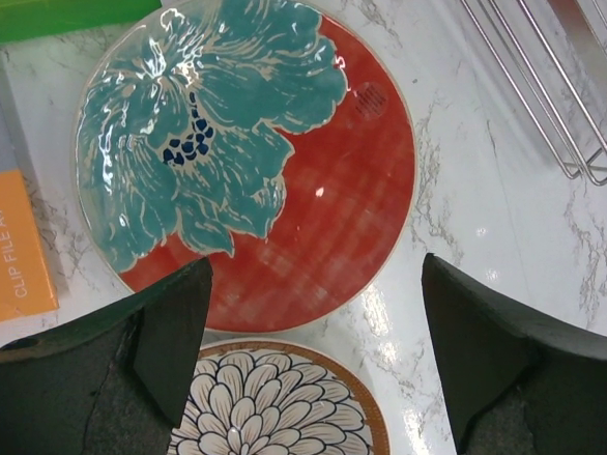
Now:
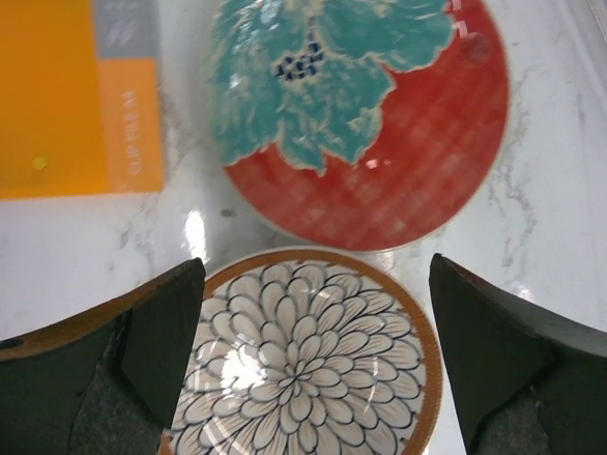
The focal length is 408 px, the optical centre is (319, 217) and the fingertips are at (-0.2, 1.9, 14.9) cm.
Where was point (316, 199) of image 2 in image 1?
[229, 284]
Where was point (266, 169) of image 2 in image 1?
[171, 263]
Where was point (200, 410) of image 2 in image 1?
out of view
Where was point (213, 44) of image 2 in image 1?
[84, 145]
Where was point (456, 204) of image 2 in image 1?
[376, 261]
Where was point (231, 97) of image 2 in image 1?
[116, 196]
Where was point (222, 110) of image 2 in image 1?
[107, 213]
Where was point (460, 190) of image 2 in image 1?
[378, 245]
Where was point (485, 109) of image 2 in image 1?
[391, 158]
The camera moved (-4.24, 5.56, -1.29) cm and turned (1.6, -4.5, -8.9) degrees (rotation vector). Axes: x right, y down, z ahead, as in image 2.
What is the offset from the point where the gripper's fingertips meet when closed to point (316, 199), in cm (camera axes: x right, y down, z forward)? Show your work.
Match in image 1: (229, 284)
Lens distortion: small
With the camera's turn undone = (229, 284) rotated by (-1.6, 4.5, 8.9) degrees = (252, 282)
Disparity in y = 282 - 199 = 83 px
Pixels from centre = 282 - 217 = 65 px
Depth = (focal length · move down - pixels from centre · move ahead) / disparity = (408 · 5.56 - 65 · (-1.29)) / 83 = (2268.48 - (-83.85)) / 83 = 2352.33 / 83 = 28.3 cm
Right of the camera = (x - centre x) · depth / focal length = (316 - 319) · 28.3 / 408 = -0.2 cm
Down from the camera = (y - centre y) · depth / focal length = (199 - 217) · 28.3 / 408 = -1.2 cm
From the fingertips = (right, down, depth) - fingertips = (-0.2, -1.2, 28.3) - (-0.2, 1.9, 14.9) = (0.0, -3.1, 13.4) cm
Would the fingertips close on that exact spot? no
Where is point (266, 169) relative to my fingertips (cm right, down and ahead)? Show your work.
Match in image 1: (171, 263)
Lens distortion: small
With the camera's turn undone = (171, 263) rotated by (-1.6, 4.5, 8.9) degrees = (200, 253)
Disparity in y = 253 - 169 = 84 px
Pixels from centre = 253 - 217 = 36 px
Depth = (focal length · move down - pixels from centre · move ahead) / disparity = (408 · 5.56 - 36 · (-1.29)) / 84 = (2268.48 - (-46.44)) / 84 = 2314.92 / 84 = 27.6 cm
Right of the camera = (x - centre x) · depth / focal length = (266 - 319) · 27.6 / 408 = -3.6 cm
Down from the camera = (y - centre y) · depth / focal length = (169 - 217) · 27.6 / 408 = -3.2 cm
From the fingertips = (right, down, depth) - fingertips = (-3.6, -3.2, 27.6) - (-0.2, 1.9, 14.9) = (-3.4, -5.1, 12.7) cm
Would the fingertips close on that exact spot? no
